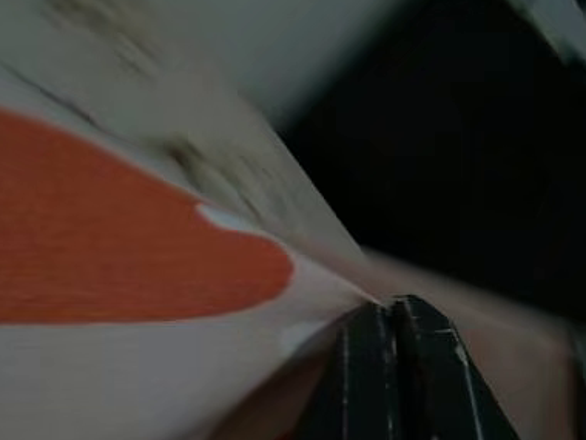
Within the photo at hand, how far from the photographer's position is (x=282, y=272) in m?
0.115

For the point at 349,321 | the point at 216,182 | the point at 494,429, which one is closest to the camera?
the point at 494,429

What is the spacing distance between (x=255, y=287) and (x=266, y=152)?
32.19 inches

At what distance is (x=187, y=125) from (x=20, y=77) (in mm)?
208

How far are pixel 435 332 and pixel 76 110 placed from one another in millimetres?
711

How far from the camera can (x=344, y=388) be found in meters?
0.079

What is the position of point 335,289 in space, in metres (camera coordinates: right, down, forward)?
(0.007, 0.012, 0.109)

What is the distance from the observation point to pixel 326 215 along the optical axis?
1014mm

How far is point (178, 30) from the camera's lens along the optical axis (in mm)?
989

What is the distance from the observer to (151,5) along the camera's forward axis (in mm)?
932

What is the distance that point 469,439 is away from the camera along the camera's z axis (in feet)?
0.228

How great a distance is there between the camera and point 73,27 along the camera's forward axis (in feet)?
2.781

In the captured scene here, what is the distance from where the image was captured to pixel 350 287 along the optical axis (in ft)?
0.354

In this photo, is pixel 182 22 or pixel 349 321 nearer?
pixel 349 321

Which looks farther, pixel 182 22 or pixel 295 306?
pixel 182 22

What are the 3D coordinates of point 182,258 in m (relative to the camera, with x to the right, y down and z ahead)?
(-0.017, 0.006, 0.097)

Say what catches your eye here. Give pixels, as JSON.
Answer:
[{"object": "cloth", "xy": [76, 349]}]

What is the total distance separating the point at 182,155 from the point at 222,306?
741mm
